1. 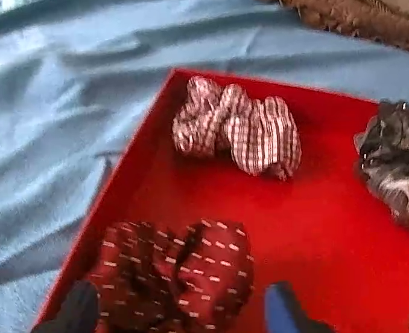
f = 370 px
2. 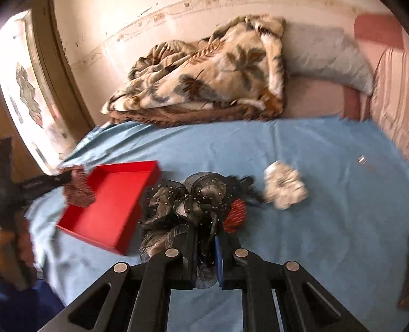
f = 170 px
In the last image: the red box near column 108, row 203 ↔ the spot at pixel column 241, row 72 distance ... 53.8cm.
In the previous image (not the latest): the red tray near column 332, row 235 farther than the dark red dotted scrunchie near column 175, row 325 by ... 6.9cm.
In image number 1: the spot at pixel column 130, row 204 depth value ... 20.0cm.
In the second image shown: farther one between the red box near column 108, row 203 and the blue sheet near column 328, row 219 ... The red box.
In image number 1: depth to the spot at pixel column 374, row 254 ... 19.0cm.
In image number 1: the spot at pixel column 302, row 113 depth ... 27.4cm.
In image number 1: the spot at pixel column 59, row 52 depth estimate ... 33.0cm.
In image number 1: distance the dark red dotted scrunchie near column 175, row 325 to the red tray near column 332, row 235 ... 11.1cm.
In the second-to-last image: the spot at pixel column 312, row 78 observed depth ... 35.2cm.
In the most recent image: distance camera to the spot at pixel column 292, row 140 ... 40.9cm.
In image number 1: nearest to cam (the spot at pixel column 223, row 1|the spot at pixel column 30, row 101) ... The spot at pixel column 30, row 101.
